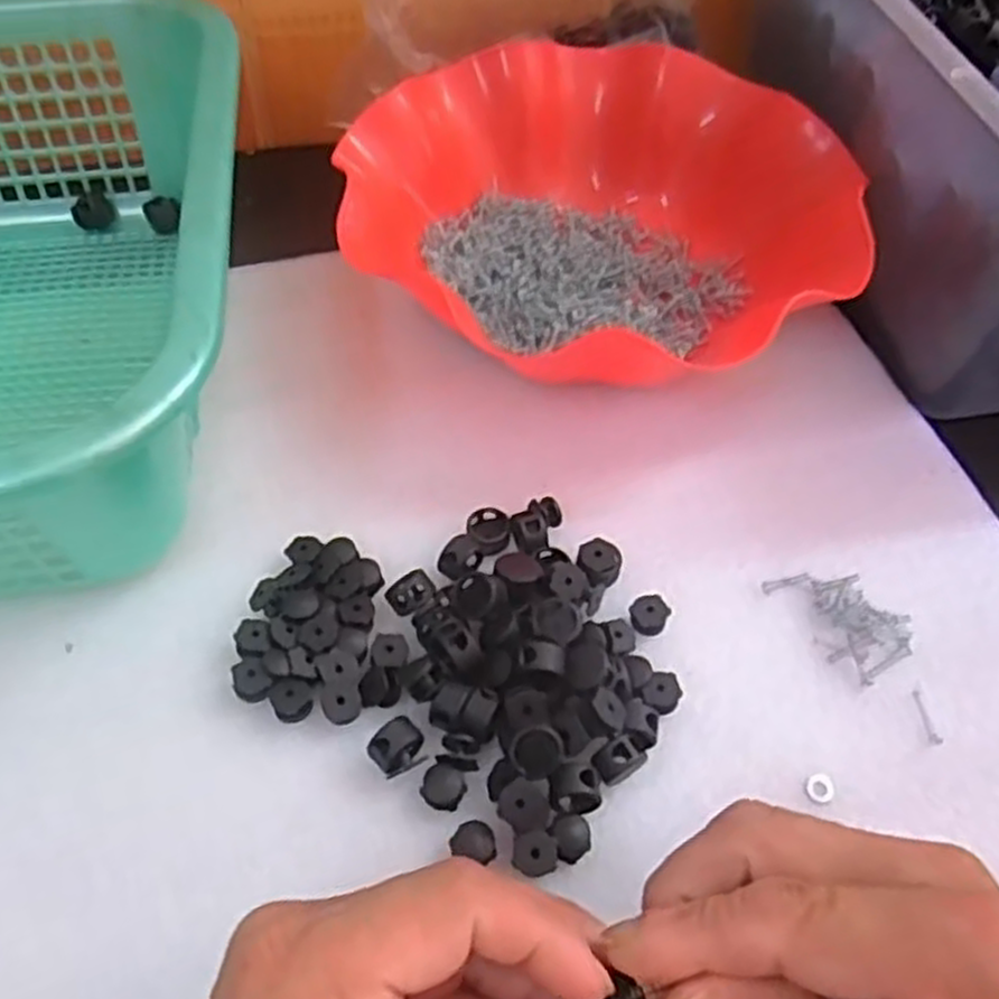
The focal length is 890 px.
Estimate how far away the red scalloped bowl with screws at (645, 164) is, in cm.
41.7
